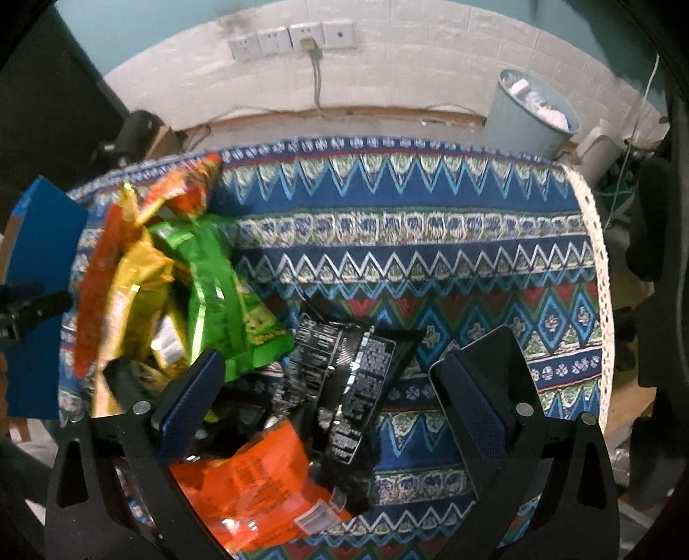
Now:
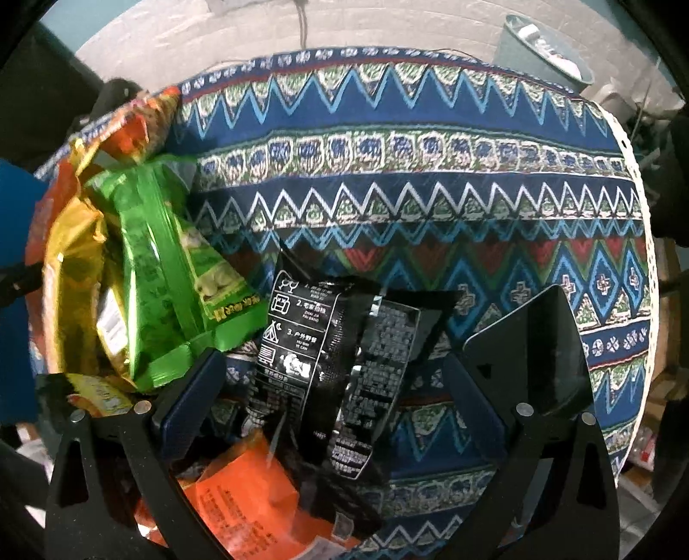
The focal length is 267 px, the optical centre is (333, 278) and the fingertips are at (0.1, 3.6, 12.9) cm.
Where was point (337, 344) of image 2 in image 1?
[340, 362]
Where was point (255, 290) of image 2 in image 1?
[282, 325]
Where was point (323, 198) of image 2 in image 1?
[333, 262]
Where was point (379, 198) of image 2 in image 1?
[373, 264]
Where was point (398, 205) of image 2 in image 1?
[386, 269]
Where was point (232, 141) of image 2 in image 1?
[265, 210]
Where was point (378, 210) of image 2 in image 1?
[372, 273]
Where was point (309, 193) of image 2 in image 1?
[323, 258]
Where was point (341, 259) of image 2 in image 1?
[344, 307]
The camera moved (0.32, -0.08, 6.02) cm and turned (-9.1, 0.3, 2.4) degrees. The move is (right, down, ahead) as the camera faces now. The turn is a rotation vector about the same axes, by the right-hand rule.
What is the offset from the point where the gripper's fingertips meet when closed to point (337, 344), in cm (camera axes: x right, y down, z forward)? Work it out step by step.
Match in image 1: (340, 362)
Lens distortion: too large to triangulate
Estimated depth ≈ 10.3 cm
Right of the camera = (x - centre x) × depth / focal length = (337 - 333) × 10.3 / 267 = 0.2 cm
Down from the camera = (y - centre y) × depth / focal length = (344 - 278) × 10.3 / 267 = 2.5 cm
Offset = (right, down, depth) - fingertips = (0.2, 2.5, 10.3) - (0.1, 3.6, 12.9) = (0.1, -1.1, -2.6) cm
Is that point where the fingertips would close? maybe
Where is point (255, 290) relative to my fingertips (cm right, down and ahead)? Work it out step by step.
Match in image 1: (282, 325)
Lens distortion: small
Without the rotation = (282, 325) rotated by (9.1, -0.3, -2.4) degrees = (282, 284)
Parallax in x = 282 - 255 = 27 px
Pixels from centre = 282 - 333 = -51 px
Depth = (focal length × move right - pixels from centre × move ahead) / parallax = (267 × 0.32 - (-51) × 6.02) / 27 = (85.44 - (-307.02)) / 27 = 392.46 / 27 = 14.5 cm
Right of the camera ≈ -4.4 cm
Down from the camera ≈ 0.7 cm
Offset = (right, down, depth) - fingertips = (-4.4, 0.7, 14.5) - (0.1, 3.6, 12.9) = (-4.5, -2.9, 1.6) cm
Is that point where the fingertips would close? no
